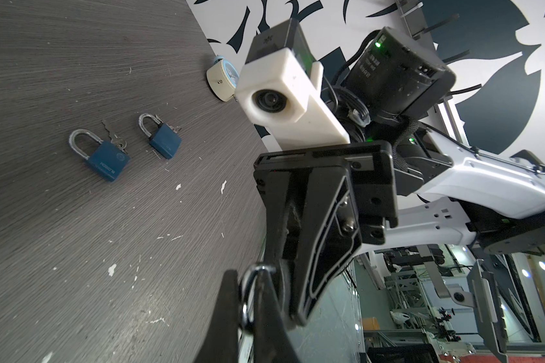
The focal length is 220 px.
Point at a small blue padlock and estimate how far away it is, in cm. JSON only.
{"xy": [107, 161], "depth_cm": 25.2}
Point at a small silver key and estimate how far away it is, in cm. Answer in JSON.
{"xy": [118, 141], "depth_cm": 28.5}
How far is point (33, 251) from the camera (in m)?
0.188
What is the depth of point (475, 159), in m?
0.251
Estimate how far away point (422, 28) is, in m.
0.483
